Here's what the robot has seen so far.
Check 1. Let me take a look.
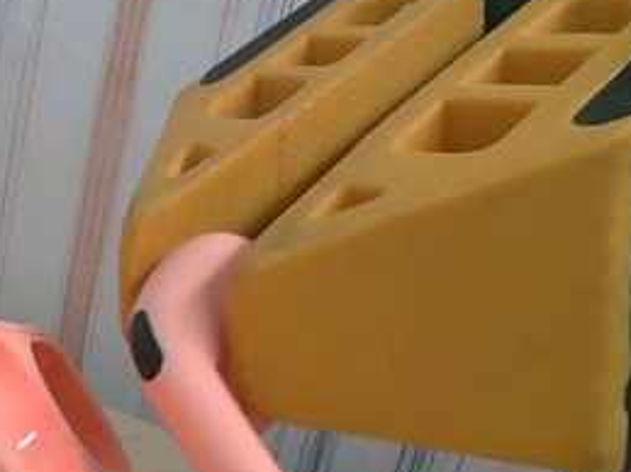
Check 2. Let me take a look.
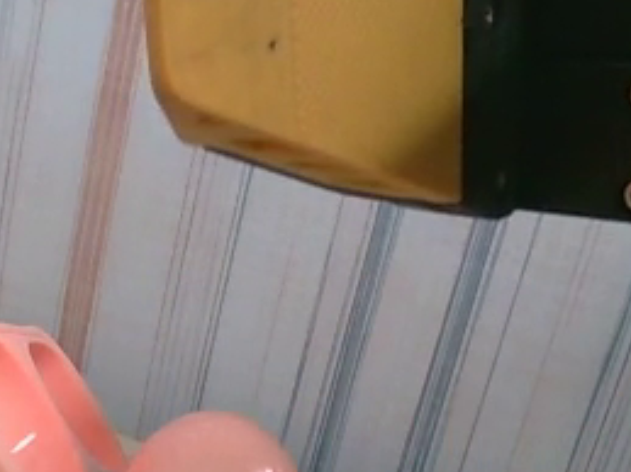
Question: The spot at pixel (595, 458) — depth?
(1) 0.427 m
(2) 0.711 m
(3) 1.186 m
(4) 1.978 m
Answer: 2

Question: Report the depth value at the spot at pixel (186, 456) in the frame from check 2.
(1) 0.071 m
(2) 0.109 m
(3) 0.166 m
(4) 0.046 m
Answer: 1

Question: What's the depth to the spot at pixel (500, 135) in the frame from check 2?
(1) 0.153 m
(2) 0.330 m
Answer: 1

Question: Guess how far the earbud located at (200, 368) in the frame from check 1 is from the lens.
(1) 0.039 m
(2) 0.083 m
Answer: 2

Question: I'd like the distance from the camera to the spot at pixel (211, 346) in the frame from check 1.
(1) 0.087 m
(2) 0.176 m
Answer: 1

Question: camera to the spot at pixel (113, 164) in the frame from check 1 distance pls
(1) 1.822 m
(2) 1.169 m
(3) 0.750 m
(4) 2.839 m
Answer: 3

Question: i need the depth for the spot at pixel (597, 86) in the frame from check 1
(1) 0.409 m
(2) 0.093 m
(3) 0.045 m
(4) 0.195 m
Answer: 2

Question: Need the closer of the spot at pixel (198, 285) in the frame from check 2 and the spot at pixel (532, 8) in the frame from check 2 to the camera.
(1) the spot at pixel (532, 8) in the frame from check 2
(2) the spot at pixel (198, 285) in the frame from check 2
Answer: 1

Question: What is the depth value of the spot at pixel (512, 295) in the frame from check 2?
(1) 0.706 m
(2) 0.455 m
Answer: 1

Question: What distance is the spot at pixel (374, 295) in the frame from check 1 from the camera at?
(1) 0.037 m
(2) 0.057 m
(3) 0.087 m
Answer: 3

